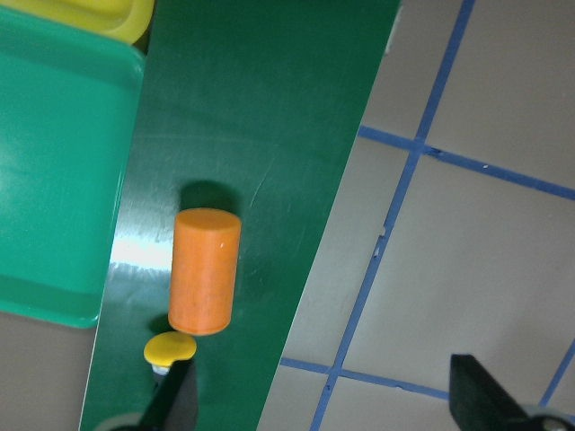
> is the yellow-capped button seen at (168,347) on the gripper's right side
no
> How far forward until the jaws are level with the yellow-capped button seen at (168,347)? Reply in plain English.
Close to 15.8cm.
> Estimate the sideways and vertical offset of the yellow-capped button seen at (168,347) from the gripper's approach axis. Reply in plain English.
It's 10.8cm to the left and 6.1cm down in the gripper's frame.
